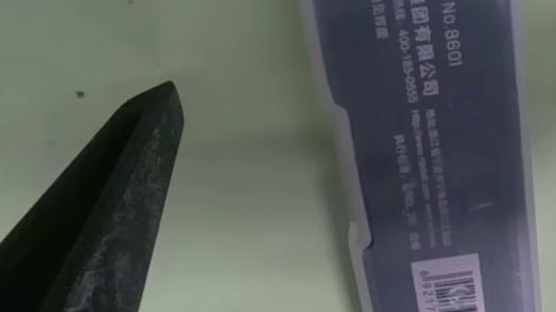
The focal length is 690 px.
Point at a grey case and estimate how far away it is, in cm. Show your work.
Location: (436, 160)
Edge pixels: (330, 103), (521, 84)
Size in pixels = sqrt((521 - 330)^2 + (103 - 84)^2) = 192 px
True size: about 3.2 cm
Distance from the camera = focal length * true size / size in pixels = 690 * 3.2 / 192 = 11.5 cm
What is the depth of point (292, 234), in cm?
14.6
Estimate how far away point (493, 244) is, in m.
0.129
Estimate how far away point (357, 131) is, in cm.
11.9
